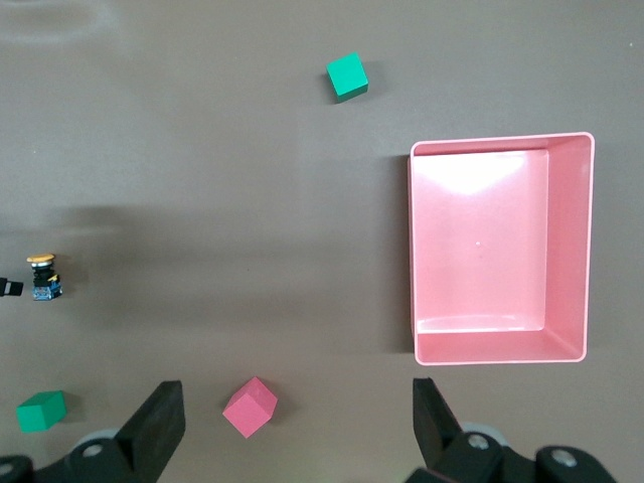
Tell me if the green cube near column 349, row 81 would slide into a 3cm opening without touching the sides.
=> No
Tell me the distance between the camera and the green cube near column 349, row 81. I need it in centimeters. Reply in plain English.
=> Around 57.0cm.
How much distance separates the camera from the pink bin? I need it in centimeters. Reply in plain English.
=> About 62.7cm from the camera.
